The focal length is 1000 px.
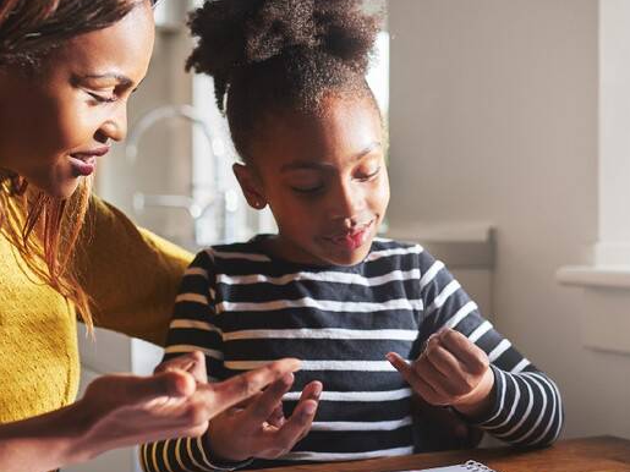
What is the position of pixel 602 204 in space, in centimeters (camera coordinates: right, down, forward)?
(36, -4, 130)

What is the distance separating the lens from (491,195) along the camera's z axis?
1505mm

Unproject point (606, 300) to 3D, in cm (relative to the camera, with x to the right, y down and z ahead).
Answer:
(35, 8, 124)

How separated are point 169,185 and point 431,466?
8.20ft

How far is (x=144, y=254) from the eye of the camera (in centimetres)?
112

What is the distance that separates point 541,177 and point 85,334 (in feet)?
2.51

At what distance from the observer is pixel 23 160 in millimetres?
830

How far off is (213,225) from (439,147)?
3.75ft

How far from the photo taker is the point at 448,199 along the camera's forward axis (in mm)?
1590

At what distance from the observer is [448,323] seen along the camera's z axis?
108 centimetres

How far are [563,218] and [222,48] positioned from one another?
0.55m

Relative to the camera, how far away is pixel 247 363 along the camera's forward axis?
102 cm

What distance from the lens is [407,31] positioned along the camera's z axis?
169 cm

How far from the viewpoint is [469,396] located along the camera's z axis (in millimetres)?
952

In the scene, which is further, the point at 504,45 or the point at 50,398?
the point at 504,45

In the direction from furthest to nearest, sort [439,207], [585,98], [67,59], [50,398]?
[439,207]
[585,98]
[50,398]
[67,59]

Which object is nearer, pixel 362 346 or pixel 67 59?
pixel 67 59

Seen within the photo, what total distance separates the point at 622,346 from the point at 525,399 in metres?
0.28

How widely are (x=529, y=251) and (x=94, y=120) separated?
78 centimetres

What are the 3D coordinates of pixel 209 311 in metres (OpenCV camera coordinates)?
(-0.11, 0.08, 1.06)

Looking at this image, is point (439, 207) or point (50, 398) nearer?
point (50, 398)

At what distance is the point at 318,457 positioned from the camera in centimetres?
101

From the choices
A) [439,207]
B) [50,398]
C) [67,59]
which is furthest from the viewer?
[439,207]
